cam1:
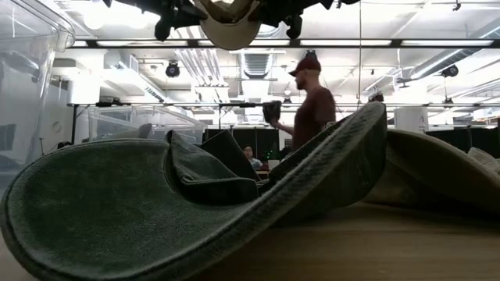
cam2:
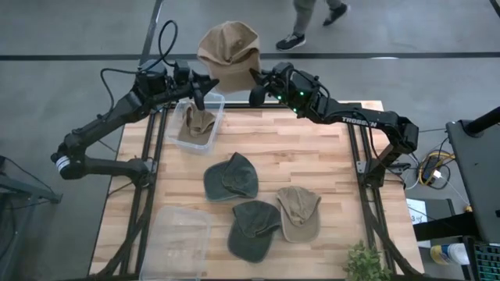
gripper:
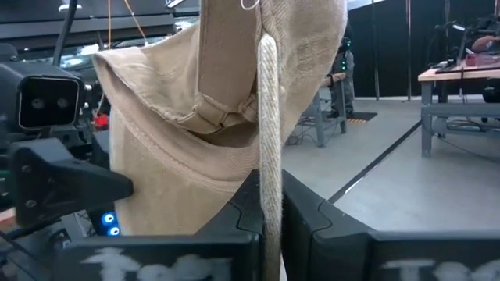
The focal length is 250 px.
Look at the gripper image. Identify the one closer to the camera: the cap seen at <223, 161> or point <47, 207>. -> That would be the cap seen at <223, 161>.
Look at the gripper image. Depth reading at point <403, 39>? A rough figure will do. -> That's 4.0 m.
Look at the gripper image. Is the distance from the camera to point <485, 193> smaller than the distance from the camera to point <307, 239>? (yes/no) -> no
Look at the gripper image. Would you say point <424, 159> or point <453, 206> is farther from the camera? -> Point <424, 159> is further.
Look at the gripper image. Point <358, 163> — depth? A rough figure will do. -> I'd estimate 2.8 m.
